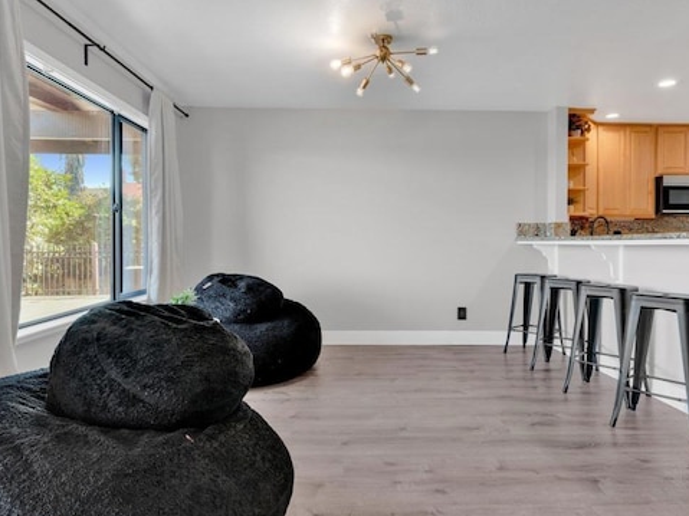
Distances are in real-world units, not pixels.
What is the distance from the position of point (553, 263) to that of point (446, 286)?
40.8 inches

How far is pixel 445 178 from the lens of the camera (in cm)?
489

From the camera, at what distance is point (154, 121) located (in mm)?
4004

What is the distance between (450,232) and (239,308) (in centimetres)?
233

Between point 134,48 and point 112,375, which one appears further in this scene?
point 134,48

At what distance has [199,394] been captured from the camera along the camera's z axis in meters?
1.44

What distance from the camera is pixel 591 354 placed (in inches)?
134

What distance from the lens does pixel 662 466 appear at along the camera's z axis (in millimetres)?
2164

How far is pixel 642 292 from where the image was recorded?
2.96m

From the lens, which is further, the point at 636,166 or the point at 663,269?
the point at 636,166

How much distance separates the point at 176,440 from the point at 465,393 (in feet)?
7.72

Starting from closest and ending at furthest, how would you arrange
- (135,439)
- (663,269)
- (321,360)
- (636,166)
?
(135,439)
(663,269)
(321,360)
(636,166)

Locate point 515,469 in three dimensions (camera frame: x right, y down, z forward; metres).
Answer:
(0.76, 0.94, 2.13)

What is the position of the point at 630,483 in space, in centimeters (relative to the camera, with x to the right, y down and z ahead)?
(120, 94, 200)

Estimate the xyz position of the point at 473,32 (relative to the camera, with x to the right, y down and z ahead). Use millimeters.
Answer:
(825, -1438, 3058)

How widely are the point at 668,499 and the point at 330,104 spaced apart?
3.96 m

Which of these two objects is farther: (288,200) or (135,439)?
(288,200)

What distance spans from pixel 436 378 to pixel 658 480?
1730 mm

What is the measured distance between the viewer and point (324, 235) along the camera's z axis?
16.0 feet

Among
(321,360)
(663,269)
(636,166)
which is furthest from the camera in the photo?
(636,166)

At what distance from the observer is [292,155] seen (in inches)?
191

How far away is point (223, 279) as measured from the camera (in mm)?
3967

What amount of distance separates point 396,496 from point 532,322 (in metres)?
3.40
